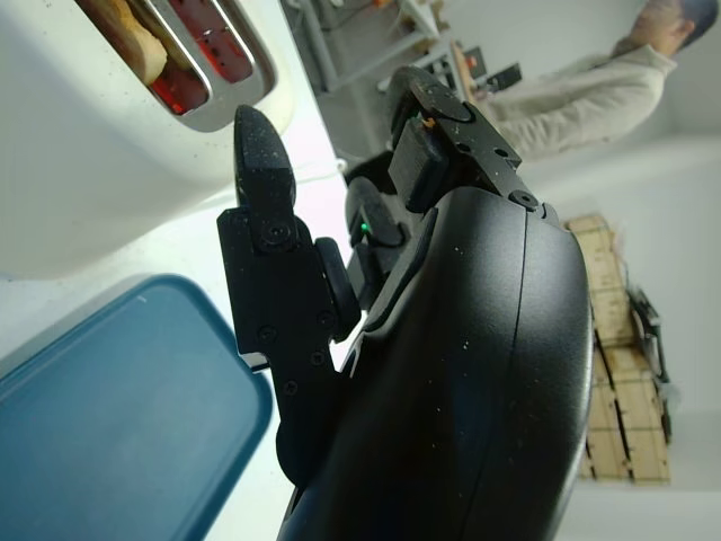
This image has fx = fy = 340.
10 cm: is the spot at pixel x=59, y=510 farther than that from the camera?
Yes
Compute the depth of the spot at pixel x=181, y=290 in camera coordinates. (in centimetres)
25.0 cm
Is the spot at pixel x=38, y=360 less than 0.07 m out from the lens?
No
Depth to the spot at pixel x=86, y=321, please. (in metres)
0.194 m
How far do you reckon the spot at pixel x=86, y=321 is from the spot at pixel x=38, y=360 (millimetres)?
28 mm
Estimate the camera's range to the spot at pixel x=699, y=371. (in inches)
108.8 in
